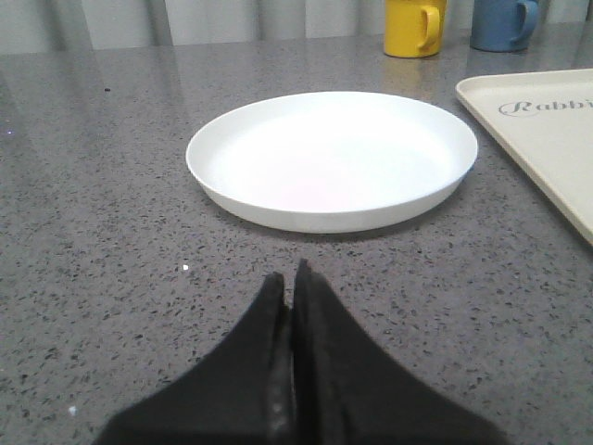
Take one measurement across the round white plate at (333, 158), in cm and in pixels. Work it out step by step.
Physical size ≈ 16.8 cm
Opposite edges: (186, 162), (474, 162)
Size in pixels = 474 - 186 = 288 px
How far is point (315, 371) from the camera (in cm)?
7.8
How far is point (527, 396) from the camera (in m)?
0.152
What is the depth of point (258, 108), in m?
0.366
